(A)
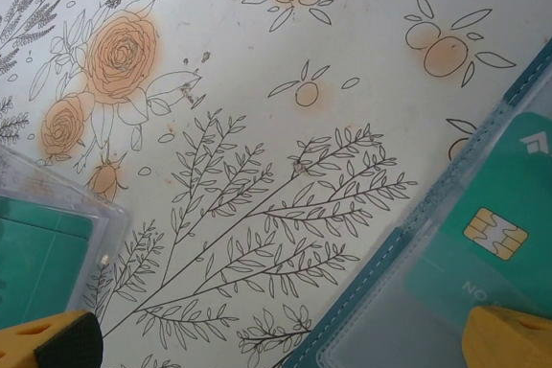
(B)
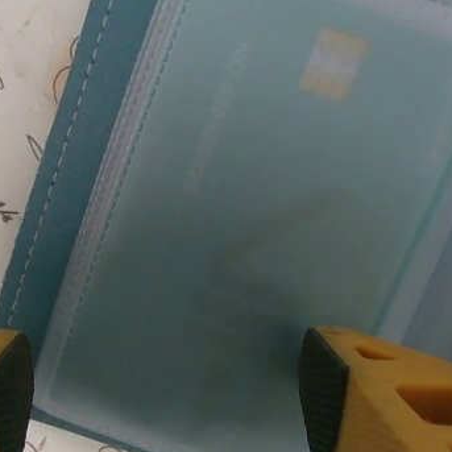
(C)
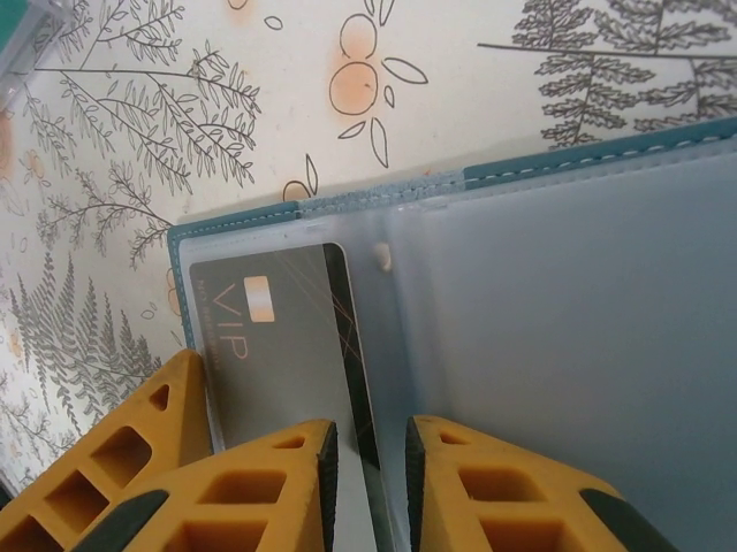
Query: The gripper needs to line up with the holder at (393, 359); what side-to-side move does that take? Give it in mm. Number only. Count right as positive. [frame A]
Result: 30
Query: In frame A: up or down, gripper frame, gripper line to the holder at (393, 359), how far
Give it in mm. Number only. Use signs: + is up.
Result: -14
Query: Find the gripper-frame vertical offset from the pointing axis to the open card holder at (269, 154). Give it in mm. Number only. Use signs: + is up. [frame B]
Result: 33
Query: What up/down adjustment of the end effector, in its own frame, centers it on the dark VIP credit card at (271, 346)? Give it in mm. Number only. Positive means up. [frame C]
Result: 5
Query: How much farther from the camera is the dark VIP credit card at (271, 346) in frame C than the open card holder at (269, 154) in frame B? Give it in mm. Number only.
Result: 22
